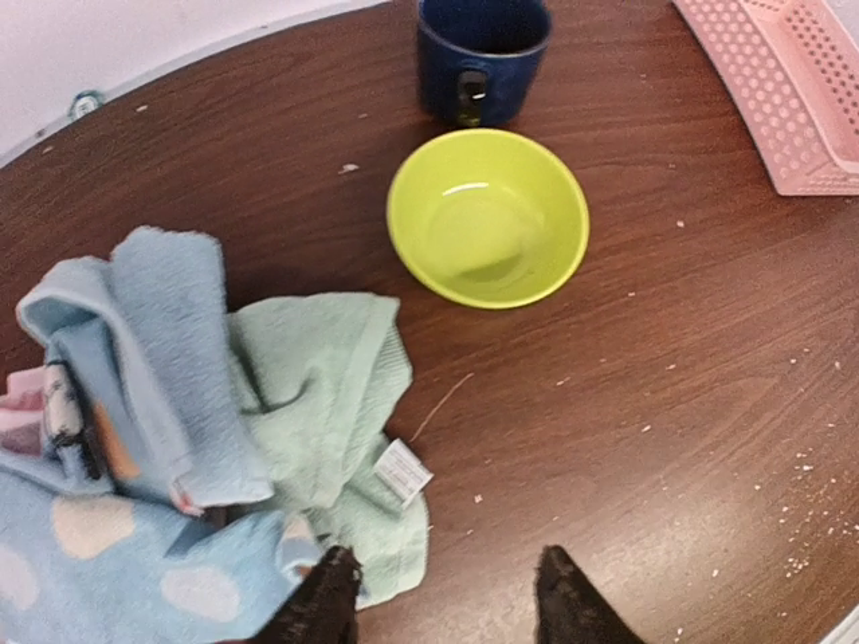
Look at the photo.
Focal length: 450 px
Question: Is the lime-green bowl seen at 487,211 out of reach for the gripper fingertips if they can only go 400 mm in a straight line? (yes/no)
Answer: no

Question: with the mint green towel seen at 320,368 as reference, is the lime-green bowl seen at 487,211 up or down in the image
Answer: up

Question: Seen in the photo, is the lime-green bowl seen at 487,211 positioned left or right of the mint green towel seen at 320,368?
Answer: right

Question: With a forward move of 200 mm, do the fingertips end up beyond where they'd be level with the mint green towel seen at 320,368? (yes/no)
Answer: yes

